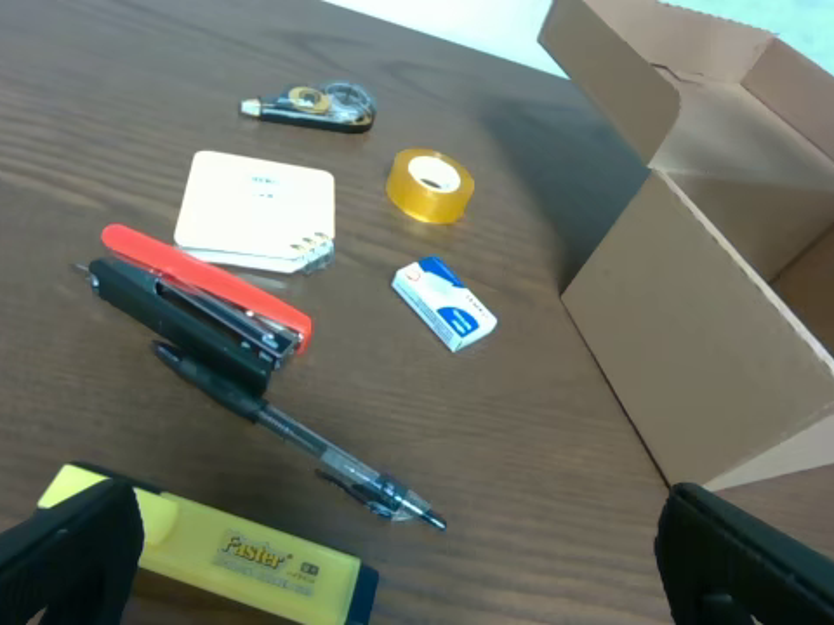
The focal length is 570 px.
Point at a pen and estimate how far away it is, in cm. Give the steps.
Position in the image: (369, 485)
Endpoints: (161, 360), (442, 530)
Apparent span = √((442 - 161)² + (530 - 360)²) = 328 px
Physical span ≈ 13.9 cm
Distance = focal length × physical span / apparent span = 570 × 13.9 / 328 = 24.2 cm
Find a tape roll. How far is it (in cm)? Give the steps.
Position in the image: (431, 184)
Endpoints: (394, 169), (467, 205)
Apparent span = √((467 - 394)² + (205 - 169)²) = 81 px
Physical span ≈ 5.2 cm
Distance = focal length × physical span / apparent span = 570 × 5.2 / 81 = 36.6 cm
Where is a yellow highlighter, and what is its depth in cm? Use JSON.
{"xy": [230, 556], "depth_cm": 19.0}
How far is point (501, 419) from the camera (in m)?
0.28
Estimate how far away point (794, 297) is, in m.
0.39
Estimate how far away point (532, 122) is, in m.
0.50
